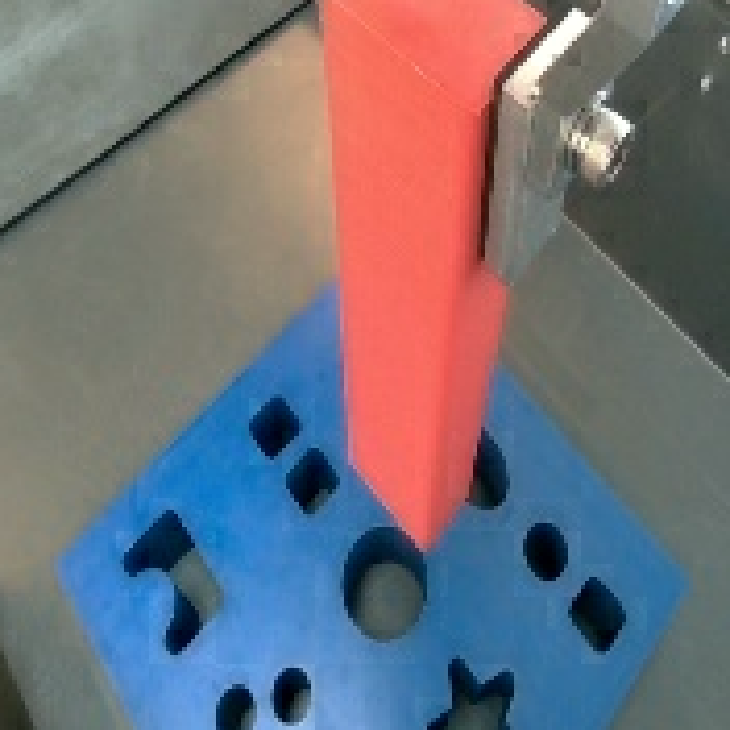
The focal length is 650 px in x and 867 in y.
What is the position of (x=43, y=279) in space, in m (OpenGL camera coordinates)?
(-0.226, 0.046, -0.465)

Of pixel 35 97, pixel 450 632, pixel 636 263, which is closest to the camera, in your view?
pixel 450 632

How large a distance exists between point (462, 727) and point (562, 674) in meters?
0.06

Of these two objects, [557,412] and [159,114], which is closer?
[557,412]

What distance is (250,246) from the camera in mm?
466

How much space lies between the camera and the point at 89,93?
0.49 metres

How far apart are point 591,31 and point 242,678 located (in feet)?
0.91

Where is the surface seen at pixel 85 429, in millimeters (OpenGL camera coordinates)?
(-176, -30, -421)

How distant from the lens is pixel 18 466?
0.41 m

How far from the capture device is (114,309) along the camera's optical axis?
0.45 m

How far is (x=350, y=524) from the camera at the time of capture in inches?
13.36

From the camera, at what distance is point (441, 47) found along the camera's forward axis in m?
0.11

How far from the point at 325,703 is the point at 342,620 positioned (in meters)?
0.03

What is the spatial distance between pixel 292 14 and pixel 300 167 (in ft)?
0.44

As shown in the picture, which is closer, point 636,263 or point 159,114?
point 636,263

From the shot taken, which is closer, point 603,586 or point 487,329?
point 487,329

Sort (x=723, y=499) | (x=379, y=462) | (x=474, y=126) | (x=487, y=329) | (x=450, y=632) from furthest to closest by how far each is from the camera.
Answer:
(x=723, y=499), (x=450, y=632), (x=379, y=462), (x=487, y=329), (x=474, y=126)

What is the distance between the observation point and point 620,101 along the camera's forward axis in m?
0.40

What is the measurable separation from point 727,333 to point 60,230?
46.6cm

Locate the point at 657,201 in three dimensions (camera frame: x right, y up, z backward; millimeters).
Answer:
(191, 80, -405)

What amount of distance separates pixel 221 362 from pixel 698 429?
309 millimetres

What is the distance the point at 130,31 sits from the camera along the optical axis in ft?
1.64

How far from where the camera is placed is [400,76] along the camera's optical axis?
0.379ft
